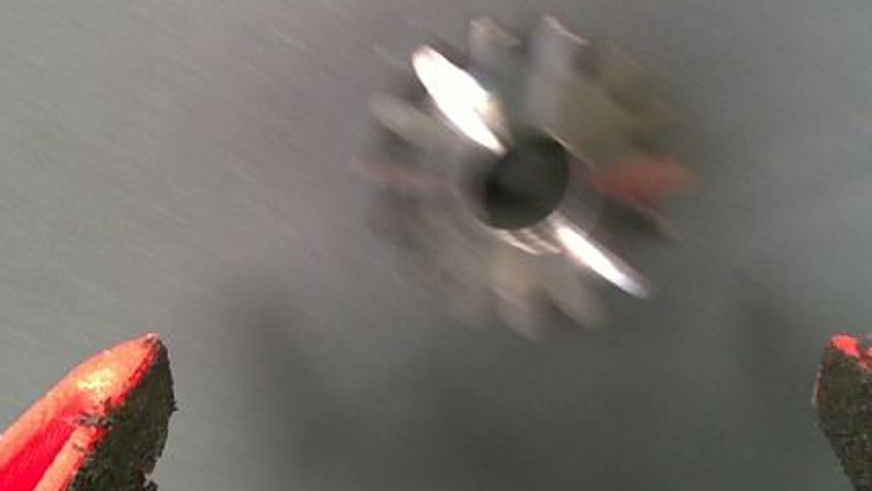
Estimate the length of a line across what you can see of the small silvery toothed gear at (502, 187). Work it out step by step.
True size ≈ 4.7 cm
Endpoints: (400, 239), (666, 106)
Size in pixels = √((666 − 400)² + (239 − 106)²) = 297 px
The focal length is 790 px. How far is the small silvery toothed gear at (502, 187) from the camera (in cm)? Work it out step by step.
Depth = focal length × true size / size in pixels = 790 × 4.7 / 297 = 12.5 cm
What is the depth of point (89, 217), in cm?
13.2
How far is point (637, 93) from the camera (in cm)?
12.1
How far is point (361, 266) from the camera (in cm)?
13.4
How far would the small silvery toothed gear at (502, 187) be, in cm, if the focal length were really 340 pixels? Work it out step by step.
Depth = focal length × true size / size in pixels = 340 × 4.7 / 297 = 5.4 cm
